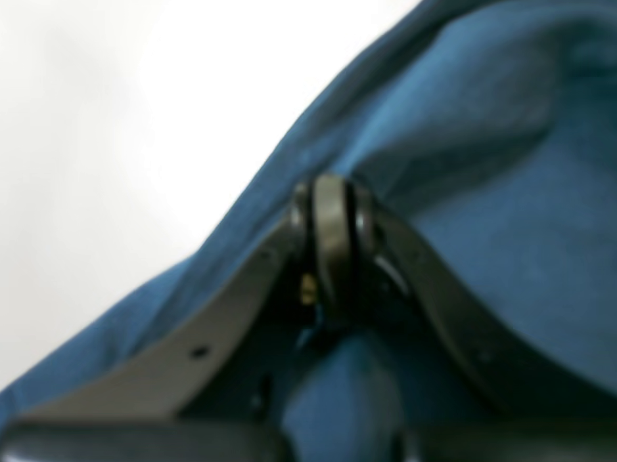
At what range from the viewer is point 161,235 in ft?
0.579

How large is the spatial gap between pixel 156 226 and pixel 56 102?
0.318 ft

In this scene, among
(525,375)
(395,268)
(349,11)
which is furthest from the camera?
(349,11)

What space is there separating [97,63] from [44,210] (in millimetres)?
83

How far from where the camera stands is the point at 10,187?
0.207 metres

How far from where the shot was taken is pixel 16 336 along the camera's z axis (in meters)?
0.191

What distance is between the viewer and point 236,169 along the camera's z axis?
171 mm

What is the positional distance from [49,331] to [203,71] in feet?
0.480

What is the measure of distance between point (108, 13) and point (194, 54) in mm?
63

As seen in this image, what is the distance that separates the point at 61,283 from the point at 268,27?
0.160m

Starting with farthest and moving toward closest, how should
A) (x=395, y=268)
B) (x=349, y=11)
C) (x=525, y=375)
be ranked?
1. (x=349, y=11)
2. (x=395, y=268)
3. (x=525, y=375)

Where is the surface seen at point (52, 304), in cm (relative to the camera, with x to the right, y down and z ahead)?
(-12.3, 3.6, 18.8)

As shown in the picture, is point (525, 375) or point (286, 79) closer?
point (525, 375)

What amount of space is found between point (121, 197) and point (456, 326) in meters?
0.174

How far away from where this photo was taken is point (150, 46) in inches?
7.67

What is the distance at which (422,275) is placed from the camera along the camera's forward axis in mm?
75

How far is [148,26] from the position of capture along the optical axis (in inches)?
7.75

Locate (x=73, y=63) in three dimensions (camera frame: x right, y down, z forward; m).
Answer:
(-0.126, -0.091, 0.208)

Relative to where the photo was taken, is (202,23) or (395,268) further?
(202,23)

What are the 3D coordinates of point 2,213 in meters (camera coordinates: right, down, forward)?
(-0.160, -0.009, 0.206)

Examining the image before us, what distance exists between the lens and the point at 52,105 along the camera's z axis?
208mm

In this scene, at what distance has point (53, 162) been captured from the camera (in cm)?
20.1
